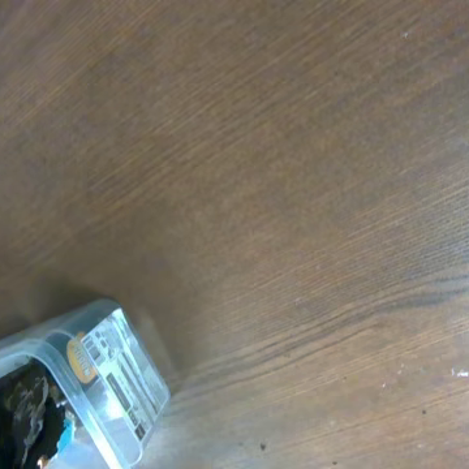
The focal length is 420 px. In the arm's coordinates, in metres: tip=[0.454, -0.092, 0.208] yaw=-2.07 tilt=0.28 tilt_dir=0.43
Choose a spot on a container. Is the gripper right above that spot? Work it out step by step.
Container: pixel (87, 345)
Where the gripper would land: (320, 204)
Error right in the image ~ -0.152 m
Error up in the image ~ -0.094 m
Image right, in the arm's axes = (cos(yaw), sin(yaw)) = (cos(-2.07), sin(-2.07)) = (-0.479, -0.878)
Image up, in the arm's axes = (-sin(yaw), cos(yaw)) = (0.878, -0.479)
Move = error right * image right + error up * image up = -0.152 * (-0.479, -0.878) + (-0.094) * (0.878, -0.479) = (-0.010, 0.178) m
Target = tip + move = (0.454, -0.092) + (-0.010, 0.178) = (0.444, 0.086) m
Distance to move = sqrt((-0.010)**2 + 0.178**2) = 0.178 m
Lined up (within 0.02 m)? 0.178 >= 0.02, so no
